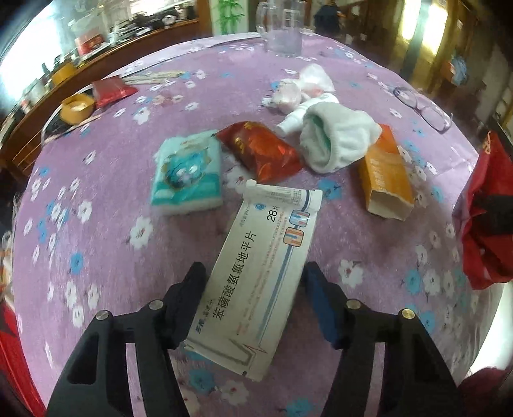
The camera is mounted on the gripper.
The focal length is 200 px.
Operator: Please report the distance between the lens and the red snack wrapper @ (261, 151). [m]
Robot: 0.136m
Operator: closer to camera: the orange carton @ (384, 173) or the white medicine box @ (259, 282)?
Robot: the white medicine box
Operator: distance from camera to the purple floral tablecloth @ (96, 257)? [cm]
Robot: 12.7cm
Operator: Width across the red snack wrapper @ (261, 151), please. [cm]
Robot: 3.5cm
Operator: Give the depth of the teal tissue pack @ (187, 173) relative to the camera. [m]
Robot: 0.140m
